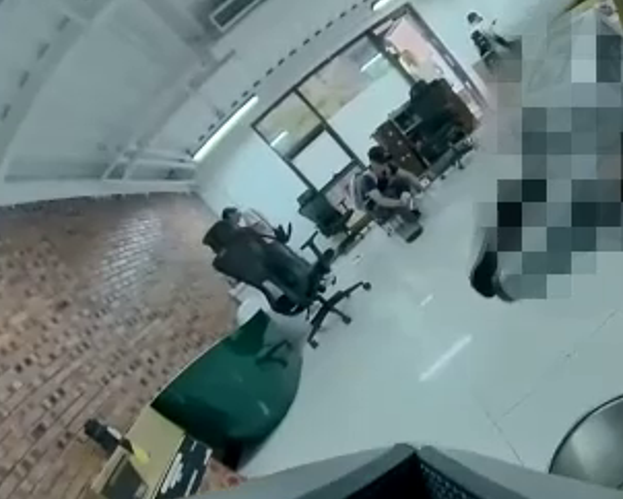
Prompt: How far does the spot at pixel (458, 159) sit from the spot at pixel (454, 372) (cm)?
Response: I'd say 384.2cm.

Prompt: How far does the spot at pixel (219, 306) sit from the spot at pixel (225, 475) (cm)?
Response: I'd say 226.0cm.

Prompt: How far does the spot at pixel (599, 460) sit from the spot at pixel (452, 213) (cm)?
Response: I'd say 246.5cm.

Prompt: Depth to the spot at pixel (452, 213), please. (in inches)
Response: Around 97.4in.

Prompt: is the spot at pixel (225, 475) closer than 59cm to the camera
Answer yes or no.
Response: No

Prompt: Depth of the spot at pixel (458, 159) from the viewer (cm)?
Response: Depth: 403.6cm.

